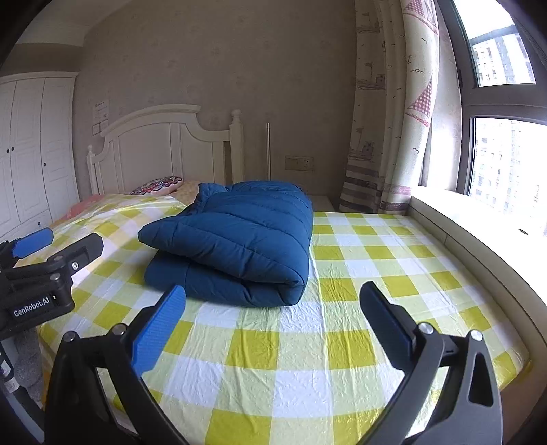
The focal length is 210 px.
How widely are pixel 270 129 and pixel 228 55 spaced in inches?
23.99

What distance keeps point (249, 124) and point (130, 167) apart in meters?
0.991

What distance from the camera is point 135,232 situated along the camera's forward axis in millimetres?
490

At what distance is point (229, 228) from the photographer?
27.1cm

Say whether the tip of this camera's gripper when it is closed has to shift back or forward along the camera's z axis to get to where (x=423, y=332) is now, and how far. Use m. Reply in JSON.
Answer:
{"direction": "back", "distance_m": 0.071}

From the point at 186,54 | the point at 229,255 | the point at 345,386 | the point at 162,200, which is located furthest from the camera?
the point at 186,54

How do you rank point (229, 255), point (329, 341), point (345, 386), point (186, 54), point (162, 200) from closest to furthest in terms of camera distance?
1. point (345, 386)
2. point (329, 341)
3. point (229, 255)
4. point (162, 200)
5. point (186, 54)

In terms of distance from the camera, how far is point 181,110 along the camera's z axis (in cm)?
116.0

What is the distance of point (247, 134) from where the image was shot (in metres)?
1.218

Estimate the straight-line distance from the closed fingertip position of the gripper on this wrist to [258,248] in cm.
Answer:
13.3

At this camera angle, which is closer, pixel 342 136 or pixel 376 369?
pixel 376 369

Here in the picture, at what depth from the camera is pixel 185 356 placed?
0.195 meters

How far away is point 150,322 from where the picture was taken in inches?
2.78

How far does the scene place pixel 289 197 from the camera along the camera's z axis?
400 millimetres

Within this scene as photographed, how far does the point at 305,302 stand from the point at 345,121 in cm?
118.5

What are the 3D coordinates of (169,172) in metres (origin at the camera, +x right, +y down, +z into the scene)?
(-0.717, -0.371, 1.325)

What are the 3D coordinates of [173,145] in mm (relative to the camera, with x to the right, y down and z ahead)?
(-668, -543, 1252)

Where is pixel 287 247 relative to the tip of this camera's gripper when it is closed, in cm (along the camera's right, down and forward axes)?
(1.7, -0.9, 13.7)

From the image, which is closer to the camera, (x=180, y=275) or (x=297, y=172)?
(x=180, y=275)

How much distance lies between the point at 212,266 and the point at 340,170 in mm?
1163

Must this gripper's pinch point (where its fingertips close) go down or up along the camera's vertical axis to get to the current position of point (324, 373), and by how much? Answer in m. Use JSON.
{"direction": "down", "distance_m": 0.119}

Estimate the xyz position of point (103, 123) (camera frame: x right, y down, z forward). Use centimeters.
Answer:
(-147.3, -89.3, 124.5)

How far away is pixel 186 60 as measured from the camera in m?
1.042

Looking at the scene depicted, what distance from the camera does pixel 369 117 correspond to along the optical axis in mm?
839

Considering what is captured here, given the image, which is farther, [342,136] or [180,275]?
[342,136]

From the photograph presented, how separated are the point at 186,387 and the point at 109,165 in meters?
1.879

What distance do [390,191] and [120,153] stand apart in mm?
1803
